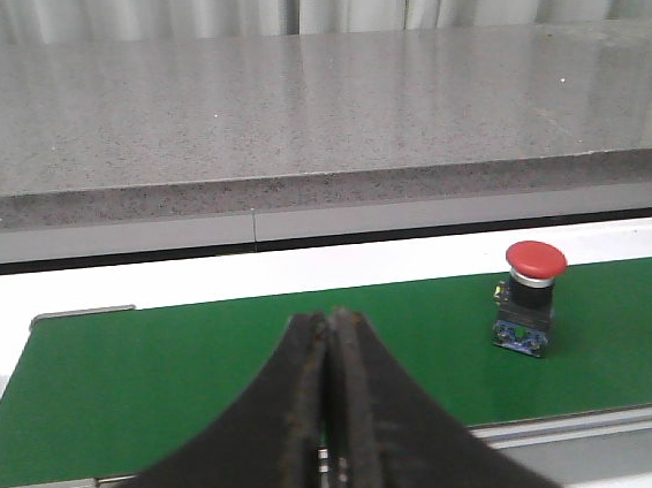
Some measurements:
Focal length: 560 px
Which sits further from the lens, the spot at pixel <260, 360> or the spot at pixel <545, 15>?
the spot at pixel <545, 15>
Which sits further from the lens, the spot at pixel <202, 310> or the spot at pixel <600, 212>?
the spot at pixel <600, 212>
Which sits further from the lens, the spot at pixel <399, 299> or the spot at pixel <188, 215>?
the spot at pixel <188, 215>
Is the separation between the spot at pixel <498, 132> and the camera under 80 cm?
yes
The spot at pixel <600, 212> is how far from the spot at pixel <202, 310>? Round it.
49 cm
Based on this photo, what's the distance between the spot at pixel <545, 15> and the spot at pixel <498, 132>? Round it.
70 cm
